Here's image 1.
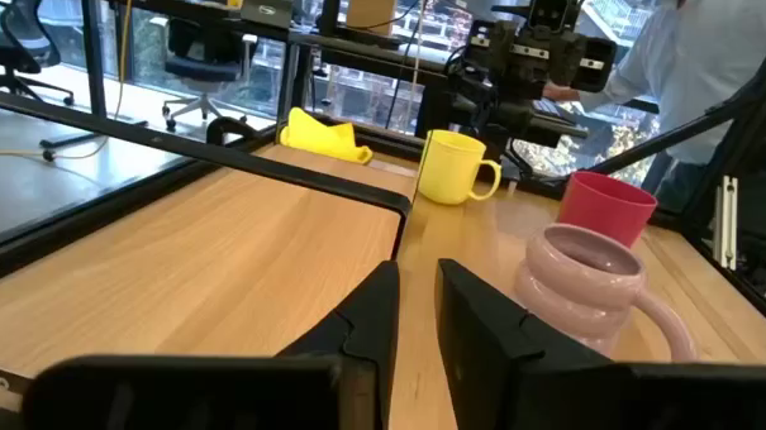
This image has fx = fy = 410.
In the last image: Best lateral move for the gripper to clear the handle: left.
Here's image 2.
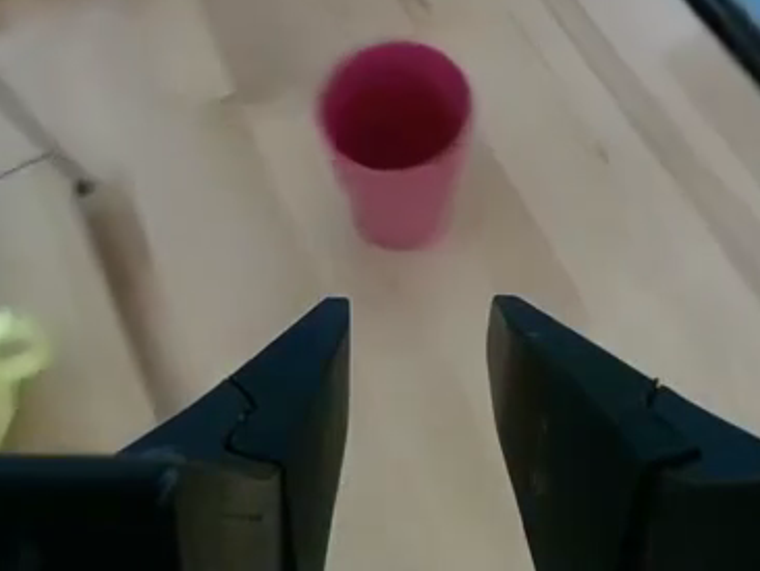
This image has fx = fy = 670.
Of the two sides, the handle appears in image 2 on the left.
